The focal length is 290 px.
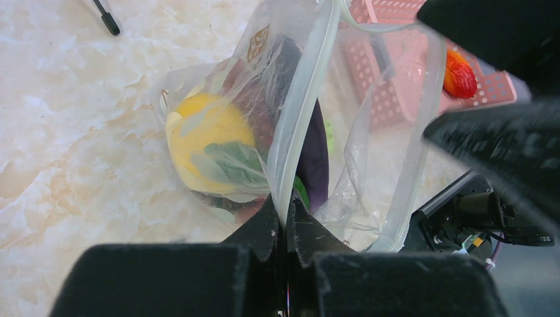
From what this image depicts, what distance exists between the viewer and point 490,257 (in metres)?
0.499

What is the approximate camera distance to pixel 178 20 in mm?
357

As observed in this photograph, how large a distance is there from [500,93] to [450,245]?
0.298 metres

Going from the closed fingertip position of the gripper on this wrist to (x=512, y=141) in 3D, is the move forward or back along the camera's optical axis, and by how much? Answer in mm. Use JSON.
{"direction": "back", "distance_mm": 64}

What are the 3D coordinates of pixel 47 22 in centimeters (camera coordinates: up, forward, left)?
(14.3, 29.5, 24.8)

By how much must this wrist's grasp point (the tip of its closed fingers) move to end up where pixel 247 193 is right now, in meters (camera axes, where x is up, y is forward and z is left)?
(-0.005, 0.054, 0.027)

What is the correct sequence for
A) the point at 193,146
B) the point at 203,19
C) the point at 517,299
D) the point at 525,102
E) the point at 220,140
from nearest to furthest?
the point at 525,102, the point at 220,140, the point at 193,146, the point at 203,19, the point at 517,299

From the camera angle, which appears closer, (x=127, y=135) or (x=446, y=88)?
(x=127, y=135)

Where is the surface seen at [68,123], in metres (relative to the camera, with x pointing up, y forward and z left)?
(0.035, 0.283, 0.217)

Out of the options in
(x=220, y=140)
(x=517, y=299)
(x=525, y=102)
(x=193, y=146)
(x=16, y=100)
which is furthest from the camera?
(x=517, y=299)

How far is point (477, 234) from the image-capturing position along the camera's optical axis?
1.642ft

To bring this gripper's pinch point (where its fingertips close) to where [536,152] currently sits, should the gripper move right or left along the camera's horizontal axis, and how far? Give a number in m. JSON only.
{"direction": "right", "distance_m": 0.077}

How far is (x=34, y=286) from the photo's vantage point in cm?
24.6

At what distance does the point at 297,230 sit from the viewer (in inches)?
3.51

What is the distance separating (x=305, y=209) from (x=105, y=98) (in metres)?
0.288

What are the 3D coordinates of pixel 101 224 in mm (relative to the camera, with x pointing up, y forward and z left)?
(-64, 276, 179)

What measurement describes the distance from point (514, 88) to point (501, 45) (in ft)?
1.516

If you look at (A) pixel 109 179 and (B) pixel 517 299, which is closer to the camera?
(A) pixel 109 179

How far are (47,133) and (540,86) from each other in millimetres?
390

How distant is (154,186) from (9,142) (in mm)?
130

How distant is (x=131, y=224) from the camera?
0.287 meters

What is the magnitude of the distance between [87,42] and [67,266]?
0.757 ft

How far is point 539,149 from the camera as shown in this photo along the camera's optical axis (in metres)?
0.085

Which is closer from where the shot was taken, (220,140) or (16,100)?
(220,140)

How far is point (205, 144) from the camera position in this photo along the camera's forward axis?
0.200 metres

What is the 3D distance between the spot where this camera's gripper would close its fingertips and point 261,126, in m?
0.040

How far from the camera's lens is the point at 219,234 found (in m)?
0.321
